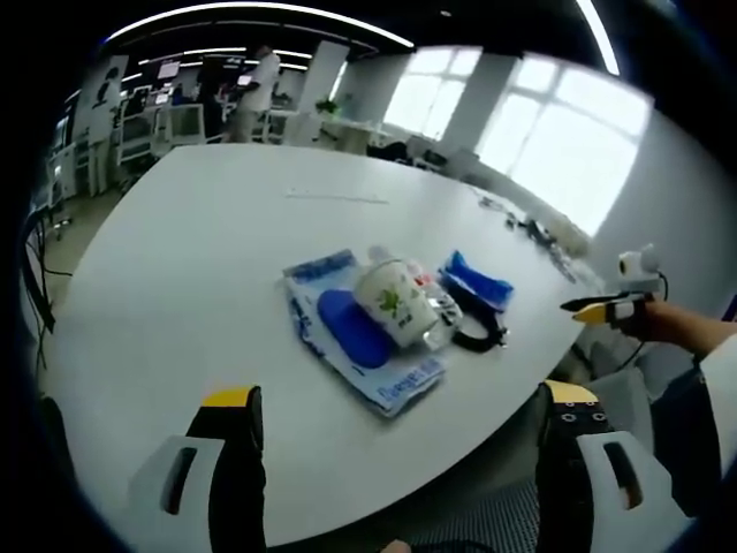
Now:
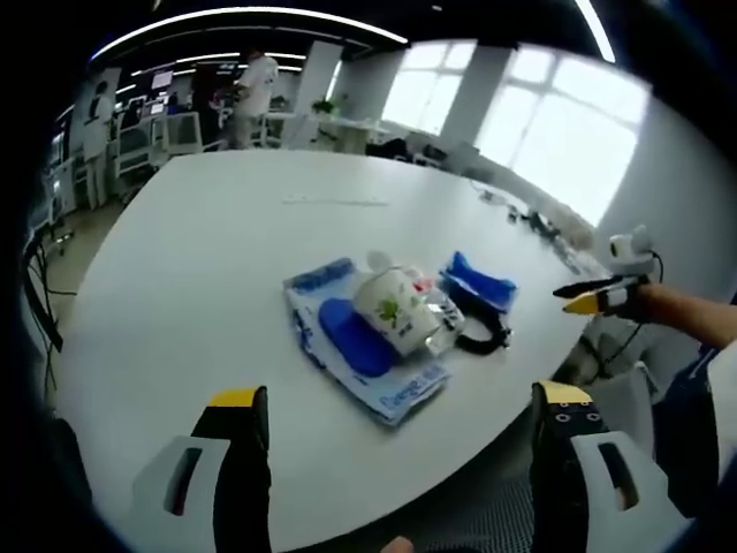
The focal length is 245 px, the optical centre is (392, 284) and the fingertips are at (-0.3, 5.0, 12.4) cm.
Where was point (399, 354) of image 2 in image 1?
[397, 345]
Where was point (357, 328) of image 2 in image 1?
[356, 320]
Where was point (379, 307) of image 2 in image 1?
[380, 296]
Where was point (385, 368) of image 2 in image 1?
[383, 359]
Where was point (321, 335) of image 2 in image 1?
[320, 325]
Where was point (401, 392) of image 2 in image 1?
[399, 383]
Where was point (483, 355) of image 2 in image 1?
[479, 352]
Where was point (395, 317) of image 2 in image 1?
[396, 307]
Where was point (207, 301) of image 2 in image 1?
[206, 287]
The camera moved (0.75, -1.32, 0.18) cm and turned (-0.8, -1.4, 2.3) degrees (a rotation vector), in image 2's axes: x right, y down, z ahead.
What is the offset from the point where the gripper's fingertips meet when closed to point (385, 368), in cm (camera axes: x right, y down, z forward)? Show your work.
In image 1: (383, 359)
Lens distortion: small
With the camera's turn undone = (383, 359) rotated by (0.8, 1.4, -2.3) degrees = (392, 355)
Shift in y = 355 - 368 = -13 px
Pixels from centre = 355 - 284 = 71 px
Depth = (focal length * move down - pixels from centre * move ahead) / shift = (245 * (-1.32) - 71 * 0.18) / (-13) = (-323.4 - 12.78) / (-13) = -336.18 / (-13) = 25.9 cm
Right of the camera ~ -0.8 cm
Down from the camera ~ 9.1 cm
Offset = (right, down, depth) - fingertips = (-0.8, 9.1, 25.9) - (-0.3, 5.0, 12.4) = (-0.5, 4.1, 13.5) cm
Is that point where the fingertips would close? no
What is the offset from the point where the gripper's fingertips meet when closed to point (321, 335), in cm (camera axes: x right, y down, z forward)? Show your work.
In image 1: (320, 325)
Lens distortion: too large to triangulate
Depth by eye ~ 26.3 cm
Right of the camera ~ -8.0 cm
Down from the camera ~ 5.7 cm
Offset = (right, down, depth) - fingertips = (-8.0, 5.7, 26.3) - (-0.3, 5.0, 12.4) = (-7.7, 0.7, 13.9) cm
Is that point where the fingertips would close? no
